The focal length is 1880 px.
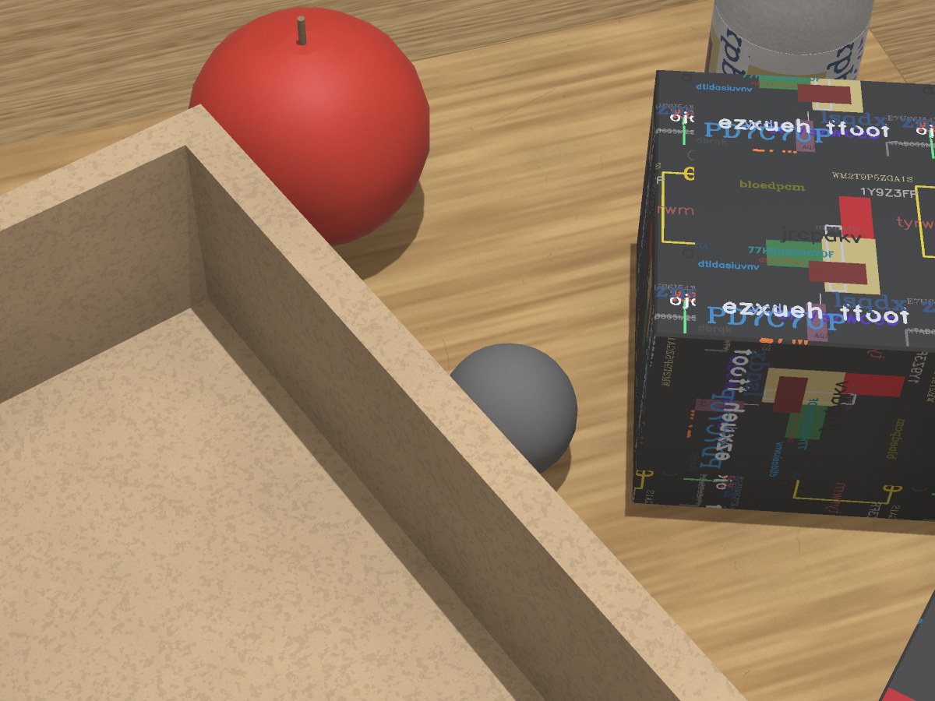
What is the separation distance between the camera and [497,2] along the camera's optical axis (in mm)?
1958

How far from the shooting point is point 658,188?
1.837 ft

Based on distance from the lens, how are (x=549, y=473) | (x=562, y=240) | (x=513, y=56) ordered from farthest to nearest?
1. (x=513, y=56)
2. (x=562, y=240)
3. (x=549, y=473)

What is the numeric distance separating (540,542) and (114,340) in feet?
0.646

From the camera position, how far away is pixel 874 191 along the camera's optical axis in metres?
0.560

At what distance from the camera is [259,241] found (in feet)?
1.848

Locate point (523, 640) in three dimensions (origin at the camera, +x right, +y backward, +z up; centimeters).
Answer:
(1.6, -53.1, -8.2)

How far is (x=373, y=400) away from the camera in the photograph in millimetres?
544

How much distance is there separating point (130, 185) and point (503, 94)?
180 millimetres

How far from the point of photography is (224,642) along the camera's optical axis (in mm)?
550

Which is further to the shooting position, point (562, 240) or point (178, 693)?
point (562, 240)

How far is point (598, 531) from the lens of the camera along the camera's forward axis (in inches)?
22.83

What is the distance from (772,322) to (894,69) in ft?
0.749

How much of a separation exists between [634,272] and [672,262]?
0.108 m

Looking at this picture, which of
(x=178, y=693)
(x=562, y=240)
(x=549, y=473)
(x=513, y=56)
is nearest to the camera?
(x=178, y=693)

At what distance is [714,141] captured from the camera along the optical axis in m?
0.573

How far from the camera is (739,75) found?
592 mm

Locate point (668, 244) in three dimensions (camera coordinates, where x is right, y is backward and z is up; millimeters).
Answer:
(58, -545, 31)

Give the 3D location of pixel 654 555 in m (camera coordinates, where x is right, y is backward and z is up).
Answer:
(0.057, -0.574, -0.063)

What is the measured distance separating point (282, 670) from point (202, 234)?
0.486 ft

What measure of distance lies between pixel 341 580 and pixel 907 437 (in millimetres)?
173

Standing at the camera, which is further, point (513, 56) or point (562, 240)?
point (513, 56)

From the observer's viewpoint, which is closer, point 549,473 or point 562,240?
point 549,473
